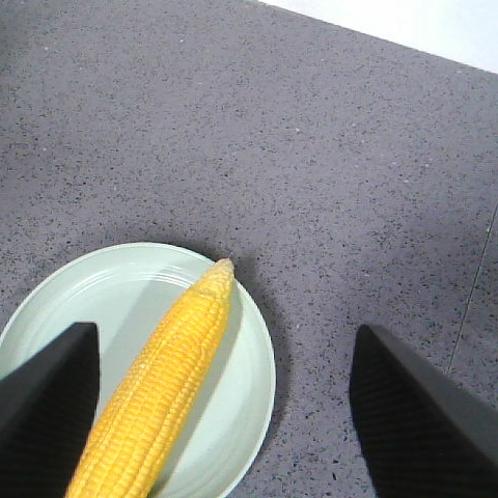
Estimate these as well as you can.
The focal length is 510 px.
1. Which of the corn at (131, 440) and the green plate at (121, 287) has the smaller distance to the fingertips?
The corn, it's closer.
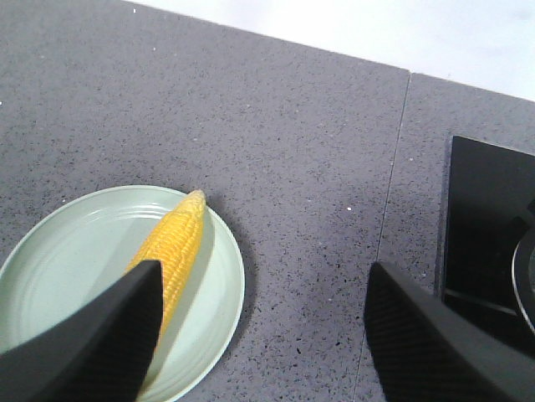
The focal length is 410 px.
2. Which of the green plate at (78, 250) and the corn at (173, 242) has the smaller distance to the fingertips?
The corn, it's closer.
